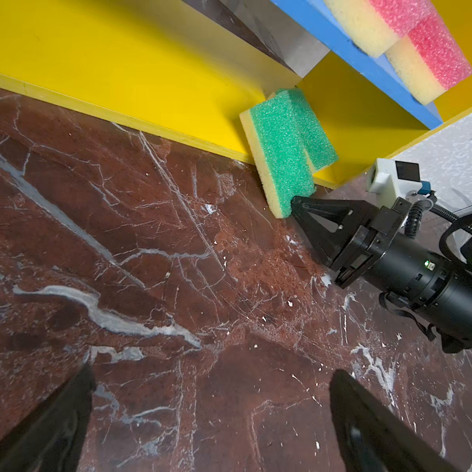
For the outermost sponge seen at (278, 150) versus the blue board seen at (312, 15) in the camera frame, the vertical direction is down.
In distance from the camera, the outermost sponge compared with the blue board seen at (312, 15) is farther.
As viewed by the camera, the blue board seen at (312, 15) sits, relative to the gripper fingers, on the right.
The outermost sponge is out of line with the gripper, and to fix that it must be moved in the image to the left.
